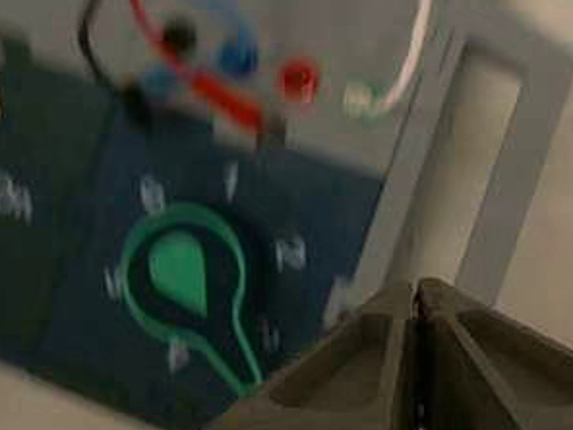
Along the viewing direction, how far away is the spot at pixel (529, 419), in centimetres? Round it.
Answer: 8
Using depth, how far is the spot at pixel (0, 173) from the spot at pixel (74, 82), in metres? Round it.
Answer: 0.04
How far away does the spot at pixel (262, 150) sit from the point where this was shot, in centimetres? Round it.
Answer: 28
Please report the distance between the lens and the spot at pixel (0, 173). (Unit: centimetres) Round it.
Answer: 31
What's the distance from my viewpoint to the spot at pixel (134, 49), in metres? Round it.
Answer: 0.29
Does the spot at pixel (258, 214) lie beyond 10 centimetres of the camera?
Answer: yes
